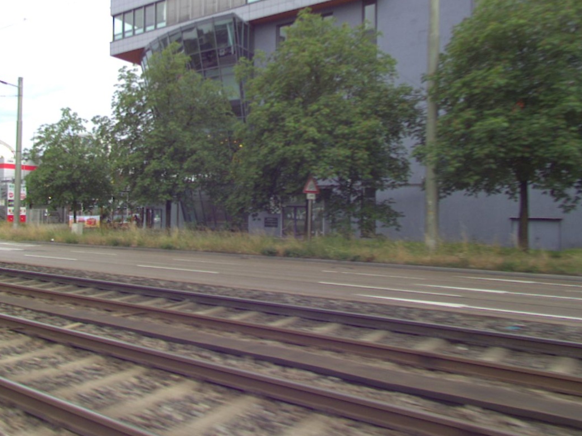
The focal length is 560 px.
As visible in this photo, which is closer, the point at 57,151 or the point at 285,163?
the point at 285,163

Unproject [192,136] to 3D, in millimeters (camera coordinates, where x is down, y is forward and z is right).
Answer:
(-4176, 28757, -5195)

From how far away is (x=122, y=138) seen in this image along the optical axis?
29.5 meters

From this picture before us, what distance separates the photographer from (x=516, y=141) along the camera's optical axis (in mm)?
18217

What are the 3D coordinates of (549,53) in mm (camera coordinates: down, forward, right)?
(-4855, 18236, 7678)

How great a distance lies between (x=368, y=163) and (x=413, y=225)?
13442 millimetres

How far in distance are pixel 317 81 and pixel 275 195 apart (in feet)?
17.4

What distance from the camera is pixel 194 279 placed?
12.9 m

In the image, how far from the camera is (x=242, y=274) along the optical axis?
1502cm

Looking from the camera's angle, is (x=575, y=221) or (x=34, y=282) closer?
(x=34, y=282)

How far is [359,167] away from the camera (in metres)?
21.5

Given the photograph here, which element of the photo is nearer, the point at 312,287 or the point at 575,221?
the point at 312,287

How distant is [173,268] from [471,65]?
12.3 meters

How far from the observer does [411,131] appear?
22462 millimetres

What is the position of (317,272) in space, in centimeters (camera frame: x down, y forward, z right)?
(155, 1681, 73)

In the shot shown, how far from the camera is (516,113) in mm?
18347

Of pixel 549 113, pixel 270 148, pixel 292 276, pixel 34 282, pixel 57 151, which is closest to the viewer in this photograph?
pixel 34 282

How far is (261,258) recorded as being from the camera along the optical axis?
71.3ft

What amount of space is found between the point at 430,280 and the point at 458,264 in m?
3.93

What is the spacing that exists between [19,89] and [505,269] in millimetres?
34442

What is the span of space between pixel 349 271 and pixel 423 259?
2704 mm

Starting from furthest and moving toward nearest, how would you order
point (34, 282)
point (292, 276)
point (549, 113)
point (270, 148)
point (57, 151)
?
point (57, 151) → point (270, 148) → point (549, 113) → point (292, 276) → point (34, 282)

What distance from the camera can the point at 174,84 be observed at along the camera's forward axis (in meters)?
28.7
